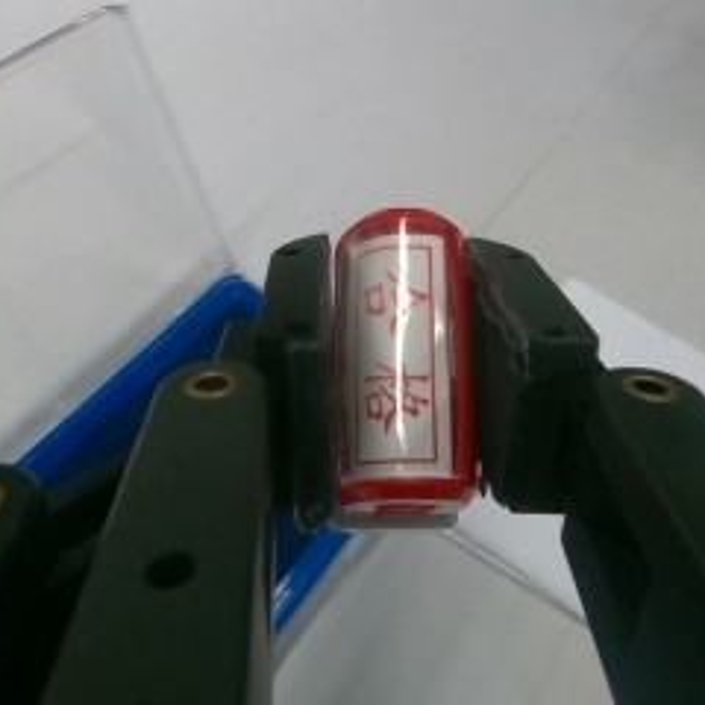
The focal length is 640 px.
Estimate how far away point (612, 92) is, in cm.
30.6
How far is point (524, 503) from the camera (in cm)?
9.2
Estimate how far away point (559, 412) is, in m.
0.09
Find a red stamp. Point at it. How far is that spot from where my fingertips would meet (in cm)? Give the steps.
Where the fingertips would meet: pixel (380, 325), depth: about 10.8 cm
Red stamp: pixel (400, 359), depth: about 10.0 cm
Ahead = object depth - fingertip depth = 10.0 - 10.8 = -0.8 cm
Right of the fingertips: about 0.3 cm
Down from the fingertips: about 0.6 cm
Distance = sqrt(ahead^2 + right^2 + down^2) = sqrt((-0.8)^2 + 0.3^2 + 0.6^2) = 1.0 cm
